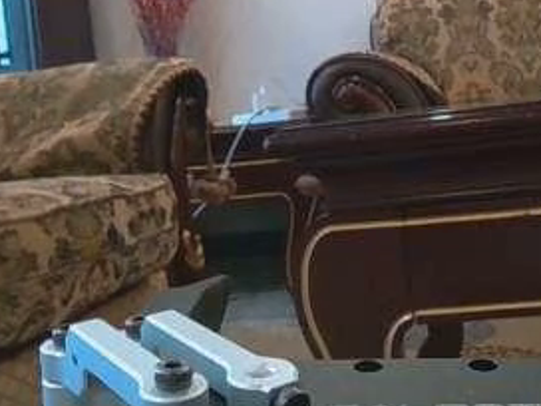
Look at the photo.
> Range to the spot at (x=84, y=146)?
roughly 1.49 meters
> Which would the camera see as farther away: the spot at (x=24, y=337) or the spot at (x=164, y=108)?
the spot at (x=164, y=108)
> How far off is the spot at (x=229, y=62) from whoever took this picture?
roughly 3.01 meters
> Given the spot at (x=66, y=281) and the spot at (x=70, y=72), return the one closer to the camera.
the spot at (x=66, y=281)
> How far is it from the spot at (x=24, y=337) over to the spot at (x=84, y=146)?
roughly 0.53 meters
